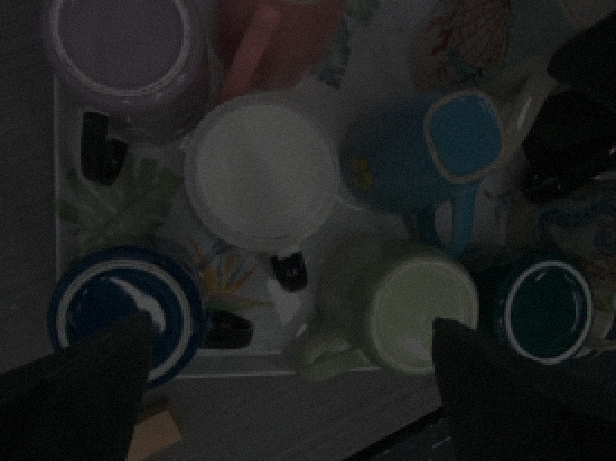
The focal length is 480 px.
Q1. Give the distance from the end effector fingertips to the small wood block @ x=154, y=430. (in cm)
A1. 22.4 centimetres

